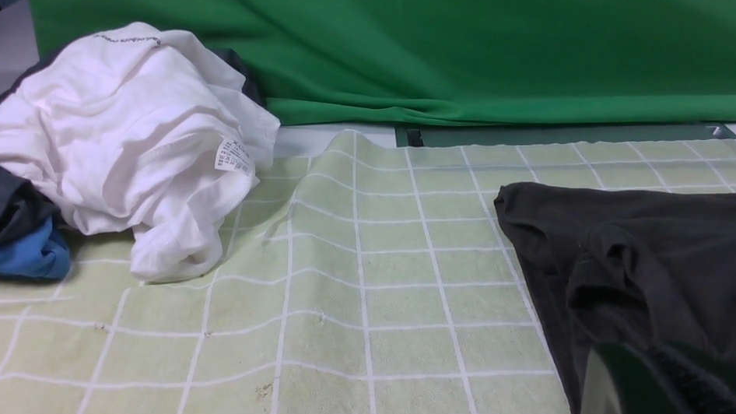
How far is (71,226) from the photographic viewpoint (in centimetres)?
45.4

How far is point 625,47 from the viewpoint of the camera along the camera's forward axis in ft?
2.073

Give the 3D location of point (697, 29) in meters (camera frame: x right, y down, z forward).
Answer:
(0.291, -0.157, 0.625)

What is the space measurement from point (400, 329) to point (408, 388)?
46mm

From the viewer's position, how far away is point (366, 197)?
51.7 cm

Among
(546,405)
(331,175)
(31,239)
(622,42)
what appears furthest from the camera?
(622,42)

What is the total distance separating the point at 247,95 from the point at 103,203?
19.3 cm

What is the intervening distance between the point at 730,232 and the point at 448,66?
312mm

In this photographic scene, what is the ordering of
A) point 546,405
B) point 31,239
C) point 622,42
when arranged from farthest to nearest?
point 622,42 → point 31,239 → point 546,405

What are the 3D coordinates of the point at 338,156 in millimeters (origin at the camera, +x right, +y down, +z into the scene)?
(-23, -39, 545)

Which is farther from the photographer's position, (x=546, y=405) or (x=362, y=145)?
(x=362, y=145)

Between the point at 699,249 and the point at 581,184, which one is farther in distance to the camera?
the point at 581,184

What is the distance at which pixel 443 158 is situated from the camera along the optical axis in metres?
0.579

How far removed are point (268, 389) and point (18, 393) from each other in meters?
0.123

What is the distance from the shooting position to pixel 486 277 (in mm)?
431

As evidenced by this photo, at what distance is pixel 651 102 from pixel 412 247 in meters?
0.320

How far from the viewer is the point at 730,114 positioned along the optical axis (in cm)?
64.5

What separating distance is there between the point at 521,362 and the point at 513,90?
34.7cm

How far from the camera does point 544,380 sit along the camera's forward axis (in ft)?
1.158

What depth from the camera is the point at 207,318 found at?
39.3 cm

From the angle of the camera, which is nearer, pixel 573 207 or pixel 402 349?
pixel 402 349

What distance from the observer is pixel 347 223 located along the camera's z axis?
48.1 cm

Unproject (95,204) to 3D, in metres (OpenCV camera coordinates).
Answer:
(-0.170, -0.002, 0.439)
